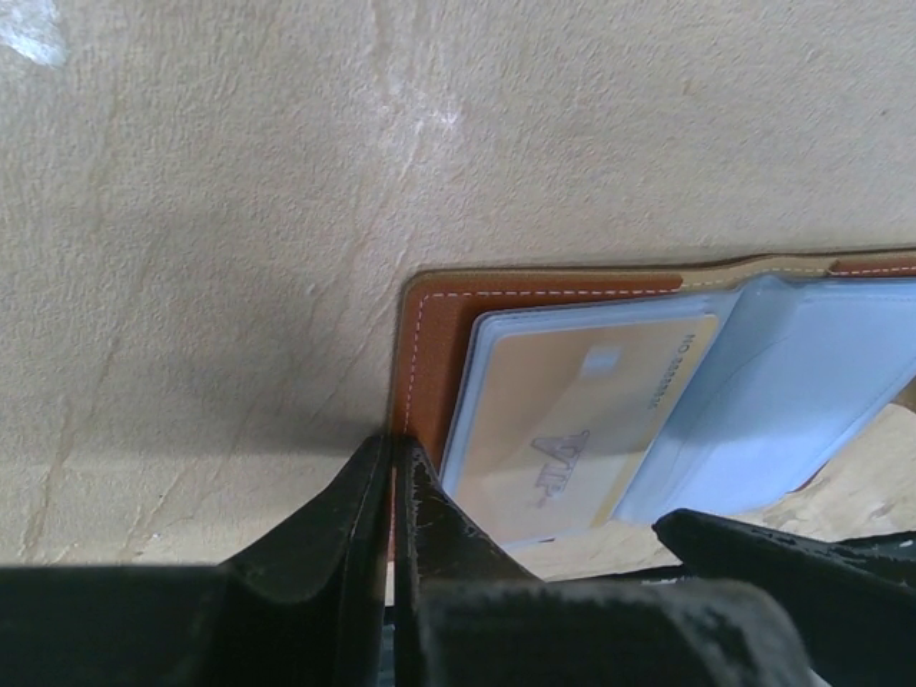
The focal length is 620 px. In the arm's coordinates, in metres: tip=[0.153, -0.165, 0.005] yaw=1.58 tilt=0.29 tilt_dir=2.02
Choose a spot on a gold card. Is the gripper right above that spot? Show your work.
Gold card: at (584, 387)
Where the gripper would land: (392, 441)
Error right in the picture ~ 0.044 m
Error up in the picture ~ 0.017 m
Picture right, in the arm's axes = (cos(yaw), sin(yaw)) = (cos(1.58), sin(1.58)) = (-0.009, 1.000)
Picture up, in the arm's axes = (-sin(yaw), cos(yaw)) = (-1.000, -0.009)
Move = error right * picture right + error up * picture up = 0.044 * (-0.009, 1.000) + 0.017 * (-1.000, -0.009) = (-0.017, 0.044) m
New position = tip + move = (0.153, -0.165) + (-0.017, 0.044) = (0.136, -0.121) m
Length of the move = sqrt((-0.017)**2 + 0.044**2) = 0.047 m
Lined up (within 0.02 m)? 0.047 >= 0.02, so no
